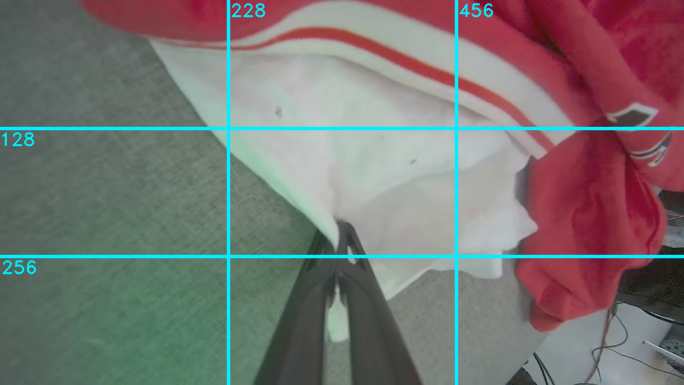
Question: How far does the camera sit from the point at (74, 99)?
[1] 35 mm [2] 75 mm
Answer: 2

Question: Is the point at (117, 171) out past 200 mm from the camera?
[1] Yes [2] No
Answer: 2

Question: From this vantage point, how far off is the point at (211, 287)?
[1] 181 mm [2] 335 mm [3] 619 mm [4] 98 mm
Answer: 4

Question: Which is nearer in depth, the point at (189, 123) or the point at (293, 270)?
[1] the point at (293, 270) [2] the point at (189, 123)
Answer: 2

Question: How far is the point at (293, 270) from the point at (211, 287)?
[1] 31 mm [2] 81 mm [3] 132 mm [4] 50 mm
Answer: 1

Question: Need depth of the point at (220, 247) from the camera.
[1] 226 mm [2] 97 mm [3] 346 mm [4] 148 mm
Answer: 2

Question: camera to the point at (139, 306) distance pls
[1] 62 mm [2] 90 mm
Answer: 2

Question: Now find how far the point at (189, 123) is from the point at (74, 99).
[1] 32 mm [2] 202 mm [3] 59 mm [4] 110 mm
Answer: 1

